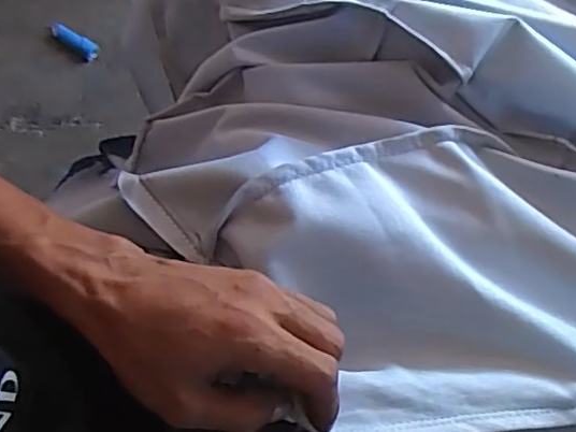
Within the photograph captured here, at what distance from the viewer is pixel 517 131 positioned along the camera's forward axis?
1.671 feet

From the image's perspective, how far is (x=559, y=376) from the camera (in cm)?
41.0

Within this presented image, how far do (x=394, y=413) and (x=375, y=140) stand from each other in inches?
7.11

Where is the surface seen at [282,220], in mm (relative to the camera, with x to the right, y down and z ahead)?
(-4, 3, 421)

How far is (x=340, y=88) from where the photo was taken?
496 millimetres

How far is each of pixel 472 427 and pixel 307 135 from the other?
0.227 meters

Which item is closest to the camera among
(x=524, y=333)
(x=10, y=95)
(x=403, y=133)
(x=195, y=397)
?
(x=195, y=397)

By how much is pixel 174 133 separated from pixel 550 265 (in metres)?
0.311

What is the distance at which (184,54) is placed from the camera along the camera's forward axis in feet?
2.295

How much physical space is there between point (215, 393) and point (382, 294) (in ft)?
0.452

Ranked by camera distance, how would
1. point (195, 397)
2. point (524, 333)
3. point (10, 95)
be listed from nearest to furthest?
point (195, 397)
point (524, 333)
point (10, 95)

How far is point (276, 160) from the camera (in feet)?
1.443

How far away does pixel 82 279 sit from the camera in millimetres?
348

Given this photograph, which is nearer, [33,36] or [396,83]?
[396,83]

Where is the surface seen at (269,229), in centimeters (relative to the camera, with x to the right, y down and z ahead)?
(-1.2, 0.8, 42.3)

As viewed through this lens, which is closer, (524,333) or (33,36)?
(524,333)

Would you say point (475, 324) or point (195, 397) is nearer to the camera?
point (195, 397)

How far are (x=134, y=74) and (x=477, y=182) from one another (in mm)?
1060

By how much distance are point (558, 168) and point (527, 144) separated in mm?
36

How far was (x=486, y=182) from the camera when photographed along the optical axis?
45.1cm

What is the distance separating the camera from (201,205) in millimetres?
460

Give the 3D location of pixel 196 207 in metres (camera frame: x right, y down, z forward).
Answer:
(-0.063, -0.006, 0.462)

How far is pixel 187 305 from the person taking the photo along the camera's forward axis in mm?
330
